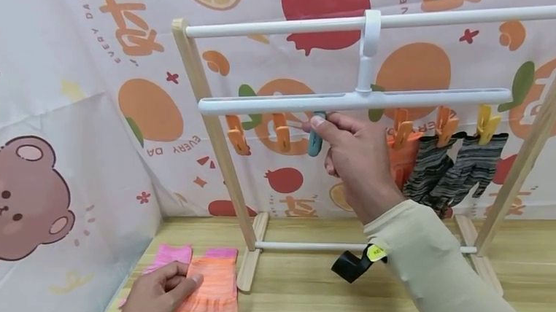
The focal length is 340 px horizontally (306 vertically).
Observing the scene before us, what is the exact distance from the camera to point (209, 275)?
457 mm

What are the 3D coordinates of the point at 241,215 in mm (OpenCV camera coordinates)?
(-63, 113, 584)

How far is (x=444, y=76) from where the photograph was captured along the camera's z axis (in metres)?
0.513

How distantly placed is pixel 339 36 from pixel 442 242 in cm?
34.0

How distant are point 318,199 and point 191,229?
294 millimetres

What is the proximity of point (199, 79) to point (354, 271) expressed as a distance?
0.306 meters

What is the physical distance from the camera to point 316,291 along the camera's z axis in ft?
1.860

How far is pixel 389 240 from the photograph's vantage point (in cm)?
29.7

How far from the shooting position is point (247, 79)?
556 mm

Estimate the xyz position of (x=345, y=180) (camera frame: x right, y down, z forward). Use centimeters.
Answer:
(6.9, 2.8, 34.8)

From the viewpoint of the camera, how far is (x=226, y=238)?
724 millimetres

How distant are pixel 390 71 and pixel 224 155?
0.907ft

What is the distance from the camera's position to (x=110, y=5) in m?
0.526

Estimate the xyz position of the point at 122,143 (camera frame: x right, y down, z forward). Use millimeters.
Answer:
(-266, -22, 614)

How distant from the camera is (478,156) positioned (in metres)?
0.477

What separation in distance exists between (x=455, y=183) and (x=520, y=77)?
7.74 inches

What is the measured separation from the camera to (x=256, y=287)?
0.592 metres
